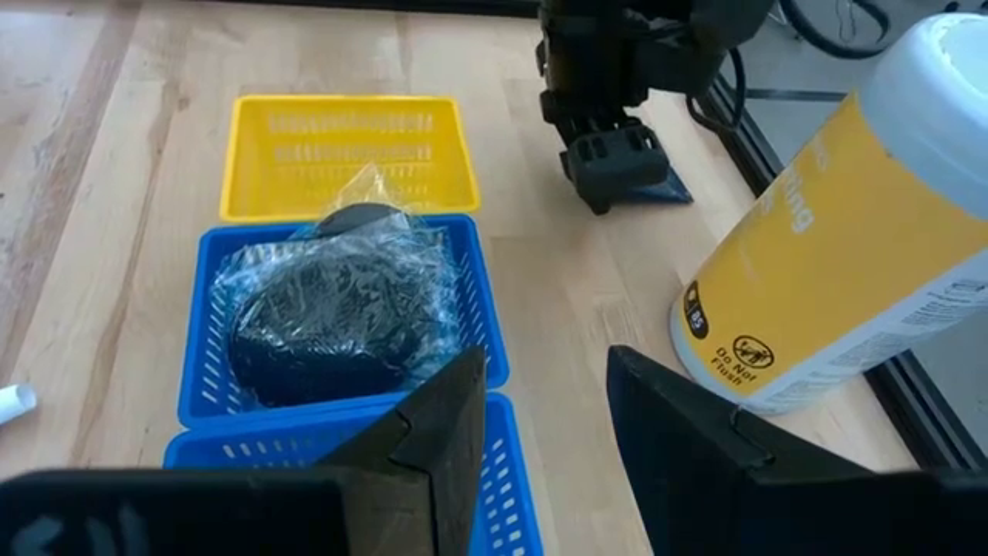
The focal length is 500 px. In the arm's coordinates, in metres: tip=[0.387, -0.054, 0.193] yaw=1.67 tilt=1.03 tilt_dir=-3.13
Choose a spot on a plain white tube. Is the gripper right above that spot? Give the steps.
Plain white tube: at (19, 399)
Spot straight below the gripper: (460, 541)
Error right in the image ≈ -0.223 m
Error up in the image ≈ 0.051 m
Image right, in the arm's axes = (cos(yaw), sin(yaw)) = (cos(1.67), sin(1.67)) = (-0.099, 0.995)
Image up, in the arm's axes = (-sin(yaw), cos(yaw)) = (-0.995, -0.099)
Move = error right × image right + error up × image up = -0.223 × (-0.099, 0.995) + 0.051 × (-0.995, -0.099) = (-0.029, -0.227) m
Goal = tip + move = (0.387, -0.054) + (-0.029, -0.227) = (0.358, -0.281) m
Distance to move = √((-0.029)² + (-0.227)²) = 0.229 m
Lined up (within 0.02 m)? 0.229 ≥ 0.02, so no
